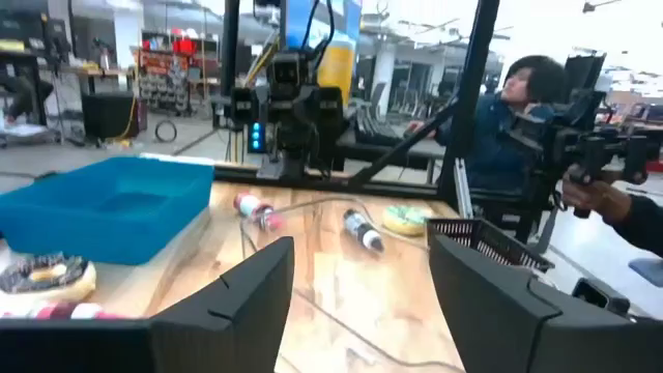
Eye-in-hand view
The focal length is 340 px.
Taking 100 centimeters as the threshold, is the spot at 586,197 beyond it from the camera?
Nope.
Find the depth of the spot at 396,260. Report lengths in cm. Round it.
About 50 centimeters.
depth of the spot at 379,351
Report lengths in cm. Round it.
Maybe 33 centimeters.
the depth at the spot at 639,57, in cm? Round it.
The depth is 355 centimeters.
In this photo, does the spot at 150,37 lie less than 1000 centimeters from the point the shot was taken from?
Yep.
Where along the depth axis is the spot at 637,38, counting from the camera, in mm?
I'd estimate 3558 millimeters.
